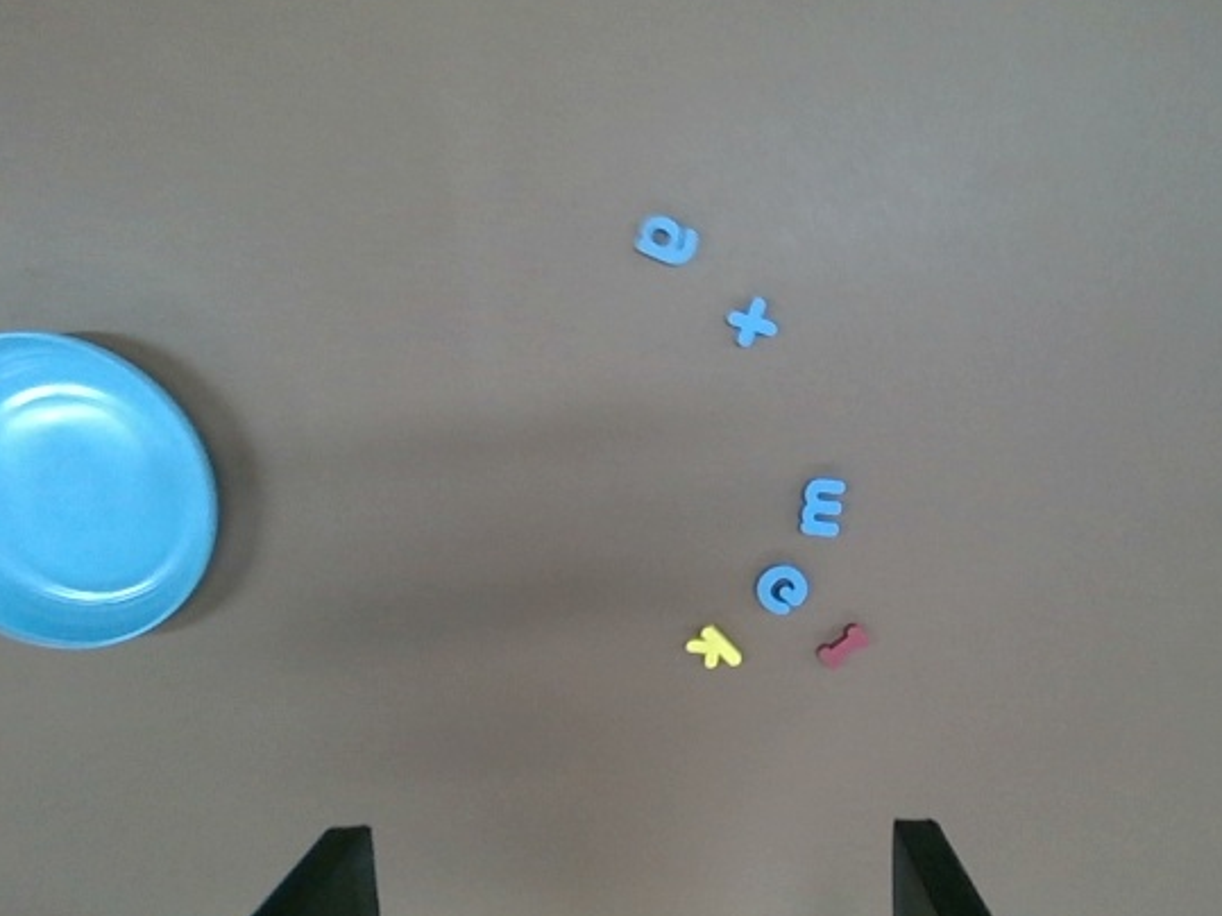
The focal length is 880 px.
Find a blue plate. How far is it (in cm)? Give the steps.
Position in the image: (89, 502)
Edge pixels: (89, 343), (89, 647)
Span in the image = 647 - 343 = 304 px
Physical span ~ 19.6 cm
Depth = focal length * physical span / span in the image = 880 * 19.6 / 304 = 56.7 cm
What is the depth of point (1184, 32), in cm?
49.1
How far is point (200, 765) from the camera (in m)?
0.61
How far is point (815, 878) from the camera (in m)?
0.63
